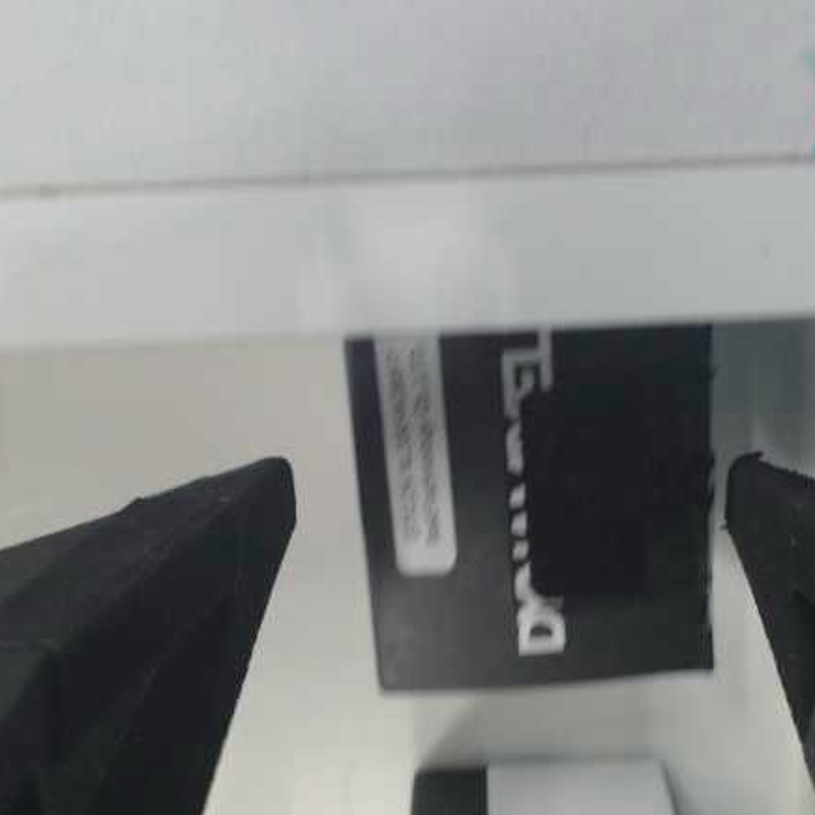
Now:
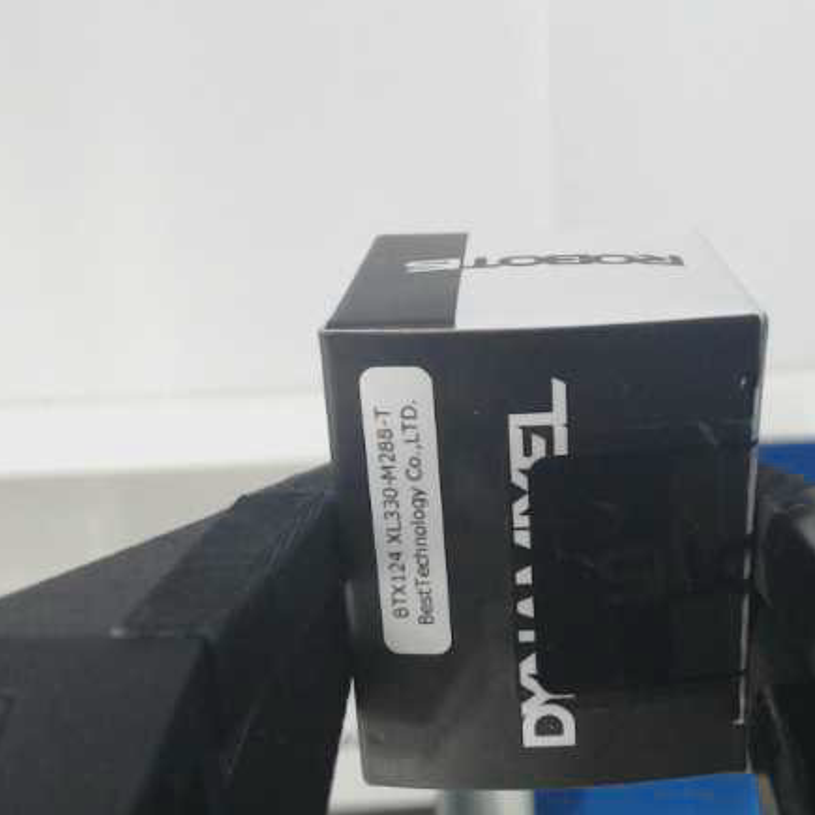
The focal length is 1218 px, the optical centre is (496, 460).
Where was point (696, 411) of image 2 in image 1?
moved
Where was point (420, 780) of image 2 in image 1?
moved
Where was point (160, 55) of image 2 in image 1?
out of view
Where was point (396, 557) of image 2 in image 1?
moved
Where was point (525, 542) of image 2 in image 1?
moved
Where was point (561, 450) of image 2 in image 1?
moved
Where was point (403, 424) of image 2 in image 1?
moved
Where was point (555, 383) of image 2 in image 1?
moved
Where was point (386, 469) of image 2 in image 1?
moved
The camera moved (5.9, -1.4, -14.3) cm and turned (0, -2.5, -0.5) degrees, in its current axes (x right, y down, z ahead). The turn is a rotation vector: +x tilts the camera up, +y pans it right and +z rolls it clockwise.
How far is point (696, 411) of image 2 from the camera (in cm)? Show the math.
Same point in image 1: it moved, so can't triangulate
Estimated depth ≈ 12.5 cm
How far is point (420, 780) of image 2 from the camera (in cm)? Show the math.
Same point in image 1: it moved, so can't triangulate
Estimated depth ≈ 14.7 cm
